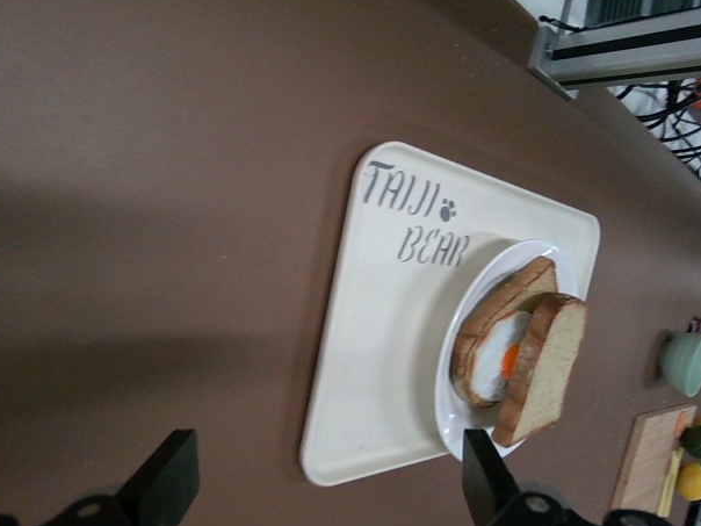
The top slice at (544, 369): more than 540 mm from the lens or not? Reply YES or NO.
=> NO
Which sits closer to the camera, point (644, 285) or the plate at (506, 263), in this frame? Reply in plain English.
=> Of point (644, 285) and the plate at (506, 263), the camera is closer to the plate at (506, 263).
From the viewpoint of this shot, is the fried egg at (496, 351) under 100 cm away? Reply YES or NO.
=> YES
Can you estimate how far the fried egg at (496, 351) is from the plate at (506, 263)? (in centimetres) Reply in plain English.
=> Measured point to point, the plate at (506, 263) and the fried egg at (496, 351) are 8.1 cm apart.
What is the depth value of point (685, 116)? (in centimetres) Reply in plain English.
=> The z-distance from the camera to point (685, 116) is 64.5 cm.
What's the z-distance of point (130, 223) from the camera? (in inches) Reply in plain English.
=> In camera coordinates, point (130, 223) has a depth of 9.3 in.
